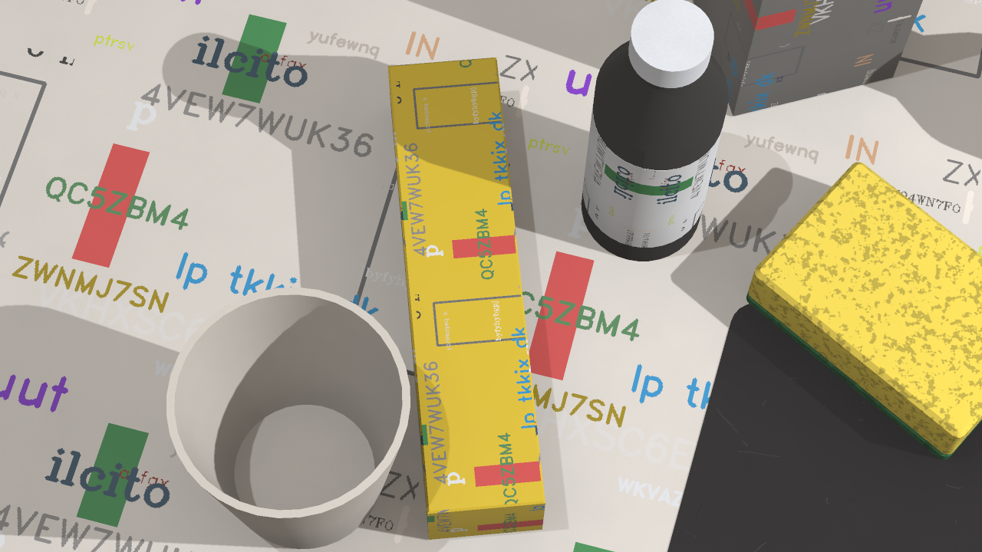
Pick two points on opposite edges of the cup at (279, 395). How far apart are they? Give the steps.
True span ≈ 9.0 cm
Endpoints: (199, 326), (383, 485)
Span in pixels = √((383 - 199)² + (485 - 326)²) = 243 px
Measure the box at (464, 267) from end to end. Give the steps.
True span ≈ 19.7 cm
Endpoints: (446, 61), (488, 534)
Span in pixels = √((488 - 446)² + (534 - 61)²) = 475 px
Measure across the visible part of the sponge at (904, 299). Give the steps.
True span ≈ 7.4 cm
Endpoints: (841, 377), (956, 236)
Span in pixels = √((956 - 841)² + (377 - 236)²) = 182 px
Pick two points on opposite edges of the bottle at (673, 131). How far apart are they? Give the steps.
True span ≈ 4.9 cm
Endpoints: (591, 121), (719, 138)
Span in pixels = √((719 - 591)² + (138 - 121)²) = 129 px
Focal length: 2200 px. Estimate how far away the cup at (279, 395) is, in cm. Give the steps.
Distance from the camera = focal length · true span / span in pixels = 2200 · 9.0 / 243 = 81.5 cm
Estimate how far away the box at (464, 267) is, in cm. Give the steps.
Distance from the camera = focal length · true span / span in pixels = 2200 · 19.7 / 475 = 91.2 cm
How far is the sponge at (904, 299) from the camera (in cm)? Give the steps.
Distance from the camera = focal length · true span / span in pixels = 2200 · 7.4 / 182 = 89.5 cm
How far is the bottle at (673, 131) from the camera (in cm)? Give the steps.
Distance from the camera = focal length · true span / span in pixels = 2200 · 4.9 / 129 = 83.6 cm
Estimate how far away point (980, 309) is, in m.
0.881
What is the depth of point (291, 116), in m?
0.946
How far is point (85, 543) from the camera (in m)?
0.874
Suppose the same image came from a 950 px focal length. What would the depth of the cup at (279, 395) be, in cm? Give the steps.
Distance from the camera = focal length · true span / span in pixels = 950 · 9.0 / 243 = 35.2 cm
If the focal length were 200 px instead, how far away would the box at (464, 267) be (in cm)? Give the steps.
Distance from the camera = focal length · true span / span in pixels = 200 · 19.7 / 475 = 8.3 cm
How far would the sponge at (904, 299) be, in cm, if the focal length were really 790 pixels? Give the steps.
Distance from the camera = focal length · true span / span in pixels = 790 · 7.4 / 182 = 32.1 cm
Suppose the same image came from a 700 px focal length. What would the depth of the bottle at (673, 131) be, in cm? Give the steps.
Distance from the camera = focal length · true span / span in pixels = 700 · 4.9 / 129 = 26.6 cm
